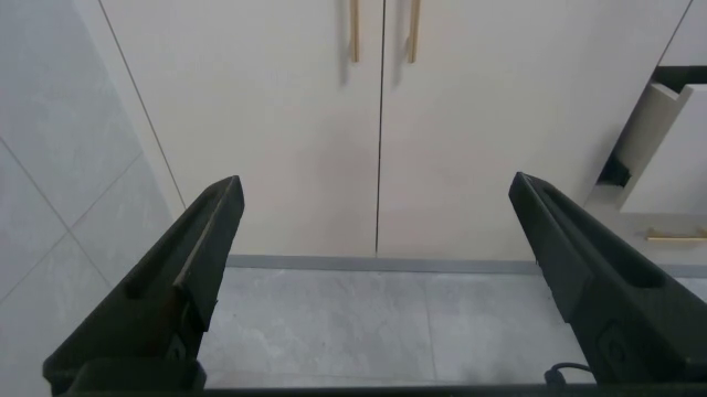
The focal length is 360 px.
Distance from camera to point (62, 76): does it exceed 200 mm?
Yes
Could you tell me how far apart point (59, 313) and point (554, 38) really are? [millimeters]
Roughly 773 mm in a straight line.
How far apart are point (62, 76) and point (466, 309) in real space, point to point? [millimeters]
Around 878 mm, point to point.
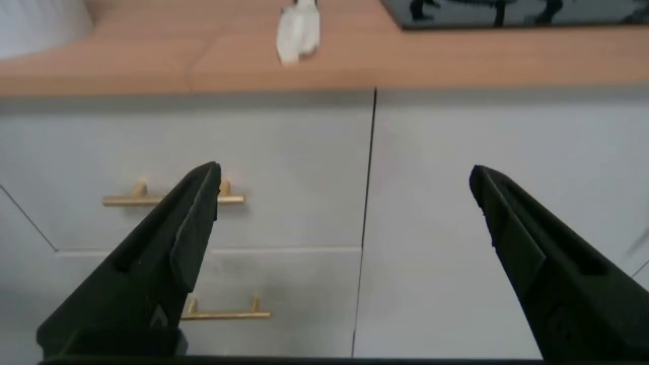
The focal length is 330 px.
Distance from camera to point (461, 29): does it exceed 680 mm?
No
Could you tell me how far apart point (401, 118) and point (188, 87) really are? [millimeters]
Roughly 199 mm in a straight line.
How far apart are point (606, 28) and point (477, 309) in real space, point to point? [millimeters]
Around 507 mm, point to point.
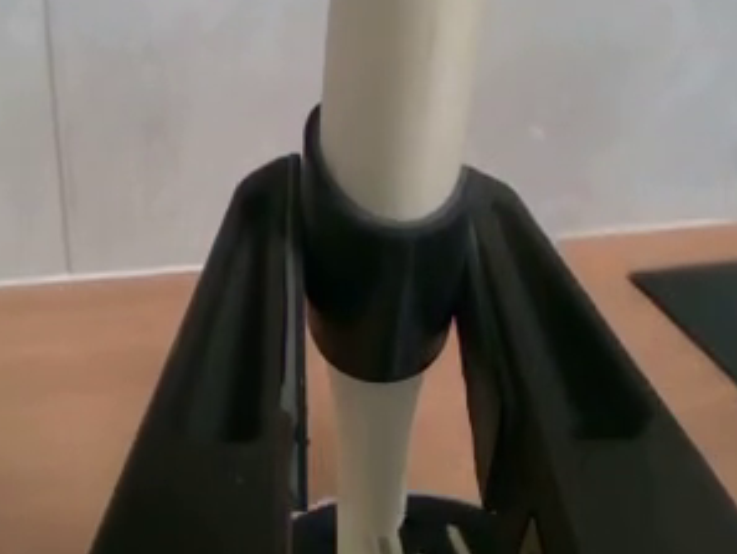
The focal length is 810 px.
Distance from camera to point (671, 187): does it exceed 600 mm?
Yes
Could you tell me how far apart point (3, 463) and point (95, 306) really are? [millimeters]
Roughly 167 mm in a straight line.
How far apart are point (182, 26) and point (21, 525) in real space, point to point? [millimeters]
Around 361 mm, point to point.
